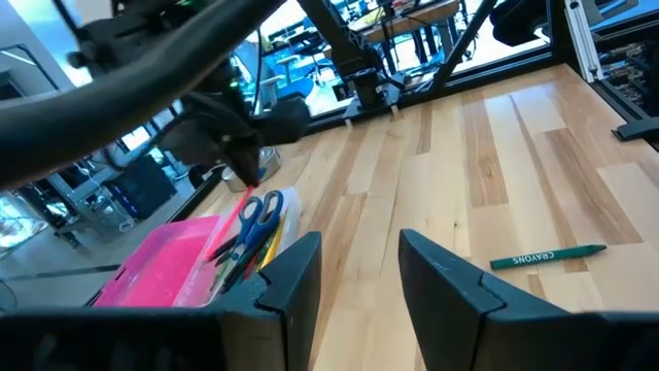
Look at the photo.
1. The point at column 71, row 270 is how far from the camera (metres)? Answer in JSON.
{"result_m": 3.01}
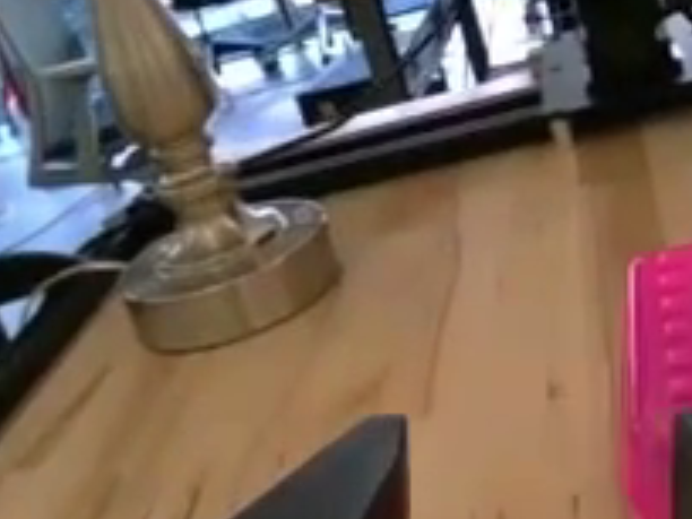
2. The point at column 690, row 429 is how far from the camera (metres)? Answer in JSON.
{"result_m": 0.10}
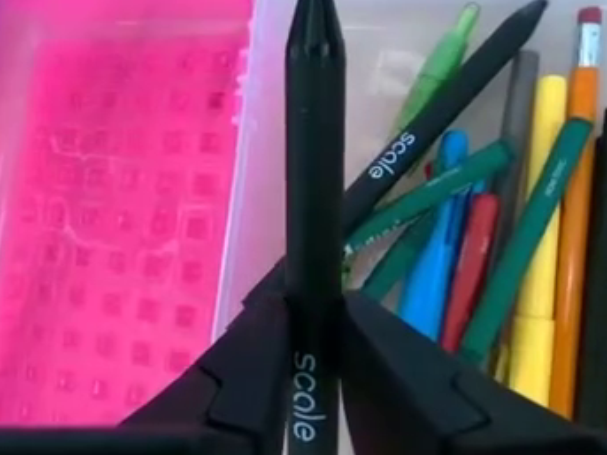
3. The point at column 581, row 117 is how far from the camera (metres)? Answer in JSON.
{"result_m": 0.17}
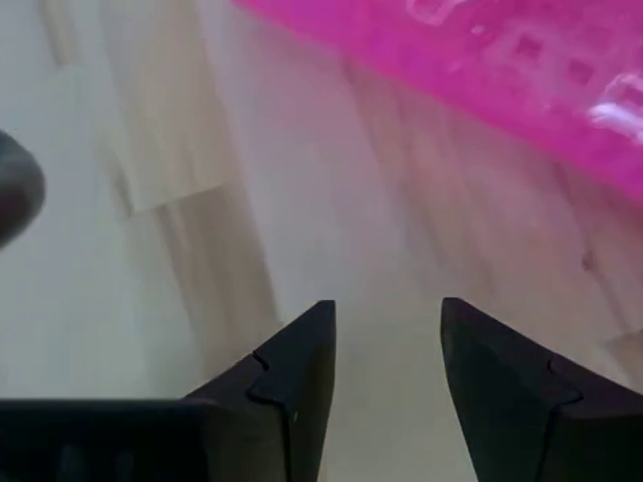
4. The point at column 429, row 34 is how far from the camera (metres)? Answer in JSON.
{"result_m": 0.14}
